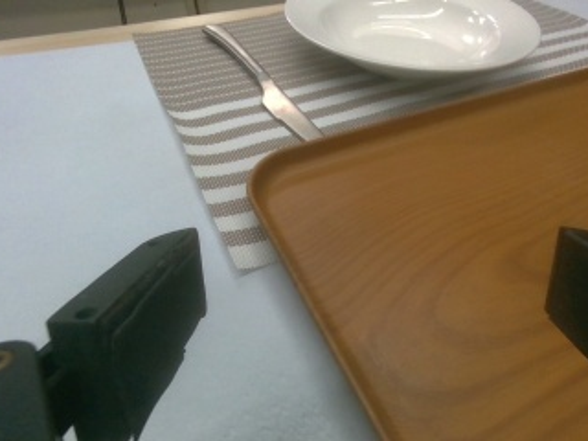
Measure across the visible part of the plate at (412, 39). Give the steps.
Actual size ≈ 18.1 cm
Edges: (305, 38), (539, 38)
Size in pixels = 539 - 305 = 234 px
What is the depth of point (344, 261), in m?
0.190
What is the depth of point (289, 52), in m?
0.347
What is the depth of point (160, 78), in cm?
30.7
